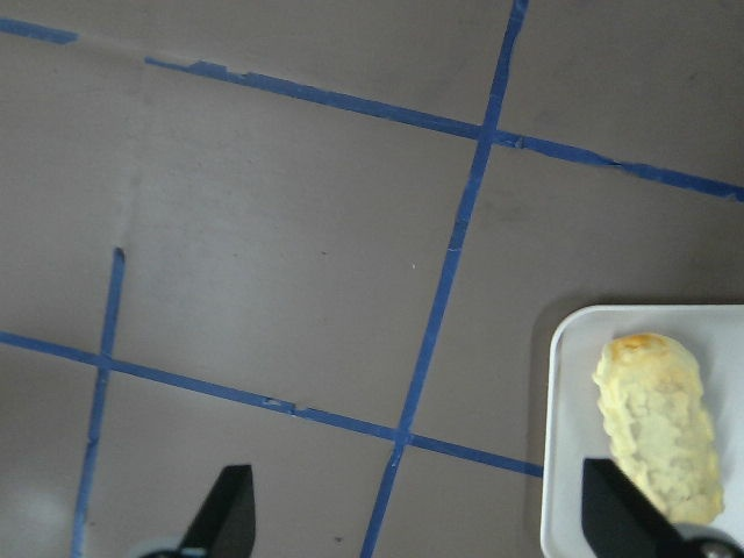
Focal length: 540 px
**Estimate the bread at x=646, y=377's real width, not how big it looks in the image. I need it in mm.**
67 millimeters.

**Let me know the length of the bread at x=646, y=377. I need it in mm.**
131 millimeters.

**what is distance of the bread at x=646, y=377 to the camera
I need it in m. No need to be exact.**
0.36 meters.

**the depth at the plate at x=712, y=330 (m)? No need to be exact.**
0.39 meters.

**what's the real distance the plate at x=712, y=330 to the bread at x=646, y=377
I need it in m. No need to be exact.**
0.07 meters.

